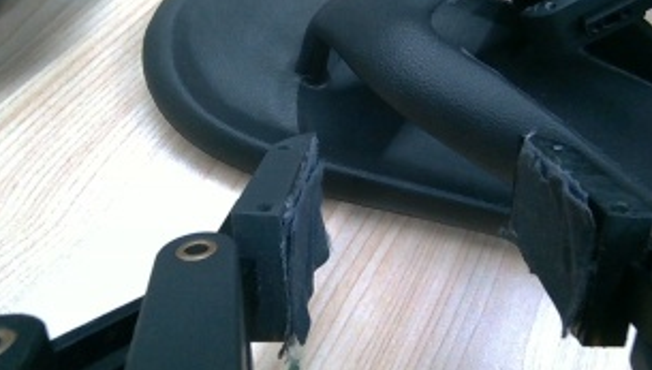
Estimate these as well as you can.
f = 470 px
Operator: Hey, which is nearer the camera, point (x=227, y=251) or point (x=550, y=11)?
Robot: point (x=227, y=251)
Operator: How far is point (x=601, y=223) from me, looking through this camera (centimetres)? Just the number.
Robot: 7.1
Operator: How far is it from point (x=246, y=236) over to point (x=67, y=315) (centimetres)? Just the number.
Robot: 9.7
